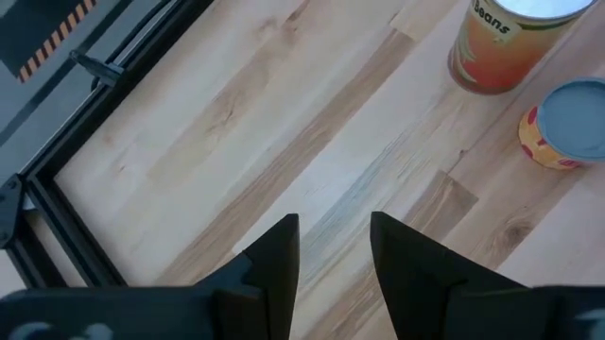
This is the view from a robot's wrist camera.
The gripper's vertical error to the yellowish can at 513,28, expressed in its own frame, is 7.6 cm up.
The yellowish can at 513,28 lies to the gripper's right.
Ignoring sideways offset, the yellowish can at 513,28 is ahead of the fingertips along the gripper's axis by 11.7 cm.
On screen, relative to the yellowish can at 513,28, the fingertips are lower.
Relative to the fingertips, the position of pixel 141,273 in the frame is lower.
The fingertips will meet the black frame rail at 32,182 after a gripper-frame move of 32.6 cm left, 7.4 cm down and 22.7 cm forward.
